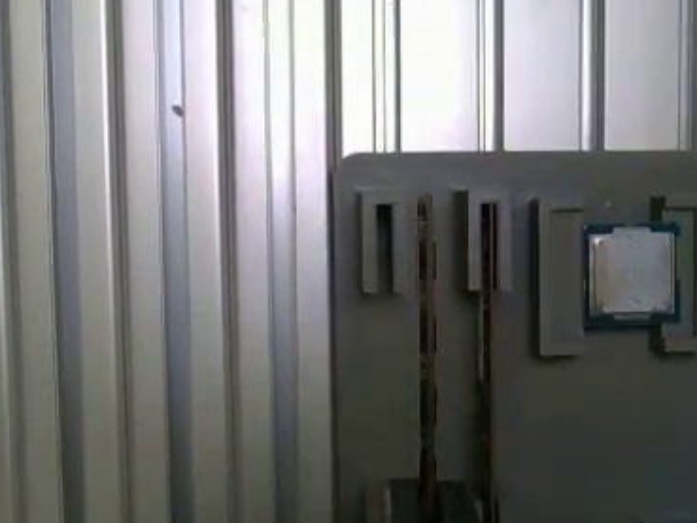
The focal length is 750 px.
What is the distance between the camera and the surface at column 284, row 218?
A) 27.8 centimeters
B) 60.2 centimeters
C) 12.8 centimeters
A)
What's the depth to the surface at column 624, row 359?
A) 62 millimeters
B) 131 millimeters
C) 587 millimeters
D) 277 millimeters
D)
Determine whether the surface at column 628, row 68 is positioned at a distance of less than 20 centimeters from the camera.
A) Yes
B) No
B)
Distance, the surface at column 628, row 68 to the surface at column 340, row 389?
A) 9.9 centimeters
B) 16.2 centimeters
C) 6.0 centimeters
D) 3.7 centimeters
B)
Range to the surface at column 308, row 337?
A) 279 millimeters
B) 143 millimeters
A)
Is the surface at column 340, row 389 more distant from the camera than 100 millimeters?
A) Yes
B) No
A)
